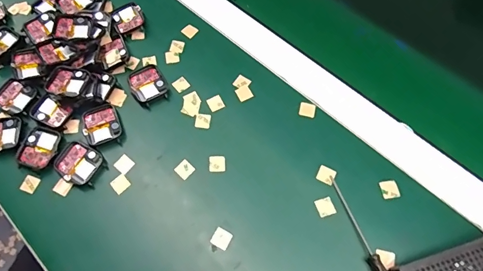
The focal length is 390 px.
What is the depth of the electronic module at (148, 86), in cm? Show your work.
Edge pixels: (130, 74), (148, 108)
Physical size ≈ 4.3 cm
Size in pixels = √((148 - 130)² + (108 - 74)²) = 38 px
Depth = focal length · physical size / size in pixels = 390 · 4.3 / 38 = 44.1 cm
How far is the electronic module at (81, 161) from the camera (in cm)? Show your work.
Edge pixels: (59, 154), (96, 173)
Physical size ≈ 4.2 cm
Size in pixels = √((96 - 59)² + (173 - 154)²) = 42 px
Depth = focal length · physical size / size in pixels = 390 · 4.2 / 42 = 39.0 cm
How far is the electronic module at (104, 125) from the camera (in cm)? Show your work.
Edge pixels: (82, 131), (120, 118)
Physical size ≈ 4.2 cm
Size in pixels = √((120 - 82)² + (131 - 118)²) = 40 px
Depth = focal length · physical size / size in pixels = 390 · 4.2 / 40 = 41.0 cm
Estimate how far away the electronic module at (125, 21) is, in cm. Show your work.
Edge pixels: (113, 25), (142, 12)
Physical size ≈ 4.0 cm
Size in pixels = √((142 - 113)² + (25 - 12)²) = 32 px
Depth = focal length · physical size / size in pixels = 390 · 4.0 / 32 = 48.8 cm
